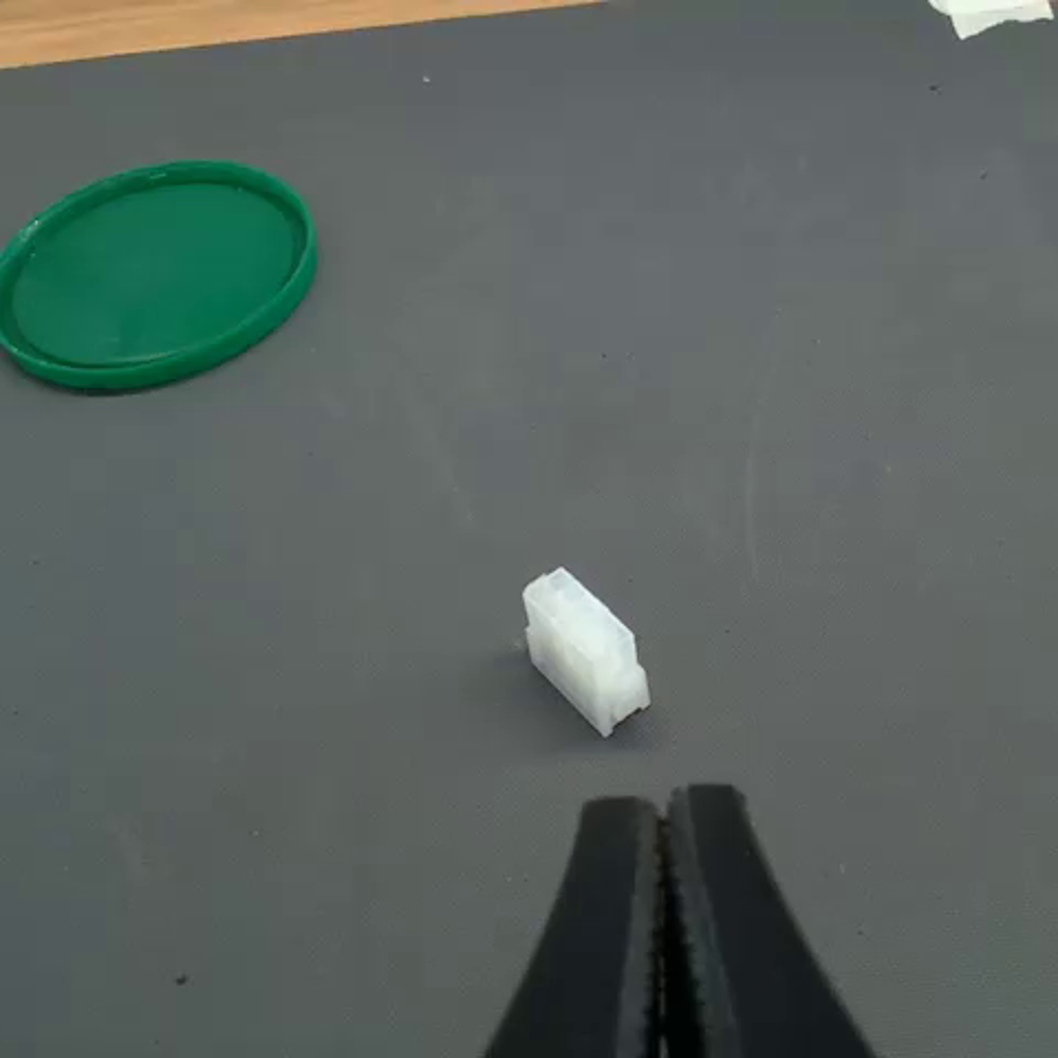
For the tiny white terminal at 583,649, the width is three centimetres.
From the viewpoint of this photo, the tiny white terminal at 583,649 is twenty-five centimetres away.
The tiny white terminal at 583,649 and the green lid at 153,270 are eighteen centimetres apart.
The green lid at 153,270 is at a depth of thirty-six centimetres.
